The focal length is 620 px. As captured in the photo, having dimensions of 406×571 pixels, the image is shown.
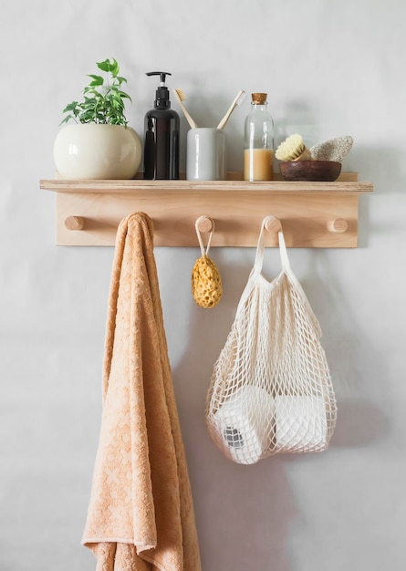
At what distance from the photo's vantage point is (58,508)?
47.9 inches

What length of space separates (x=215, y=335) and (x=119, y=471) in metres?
0.32

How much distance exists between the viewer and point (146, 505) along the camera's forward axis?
0.99 meters

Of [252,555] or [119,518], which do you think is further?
[252,555]

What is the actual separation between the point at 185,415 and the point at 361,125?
653 mm

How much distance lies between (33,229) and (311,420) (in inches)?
24.8

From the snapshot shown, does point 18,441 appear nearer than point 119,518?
No

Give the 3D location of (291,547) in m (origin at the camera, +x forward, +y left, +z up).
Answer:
(1.22, -0.17, -0.51)

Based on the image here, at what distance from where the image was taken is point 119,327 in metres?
1.08

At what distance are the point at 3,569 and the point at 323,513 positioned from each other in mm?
635

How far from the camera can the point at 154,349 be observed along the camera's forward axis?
1066 mm

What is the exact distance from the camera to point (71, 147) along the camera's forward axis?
3.49ft

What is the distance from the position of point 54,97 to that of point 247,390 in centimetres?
66

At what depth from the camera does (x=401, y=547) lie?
1.23 meters

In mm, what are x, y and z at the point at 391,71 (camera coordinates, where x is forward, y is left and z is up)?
(1189, -360, 408)

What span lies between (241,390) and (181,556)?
0.29 metres

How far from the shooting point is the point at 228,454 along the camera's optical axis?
1.12m

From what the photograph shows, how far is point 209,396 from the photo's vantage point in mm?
1158

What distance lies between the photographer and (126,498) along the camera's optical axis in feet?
3.36

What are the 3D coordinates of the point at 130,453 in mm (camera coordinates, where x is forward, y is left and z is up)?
(1026, 119, -277)
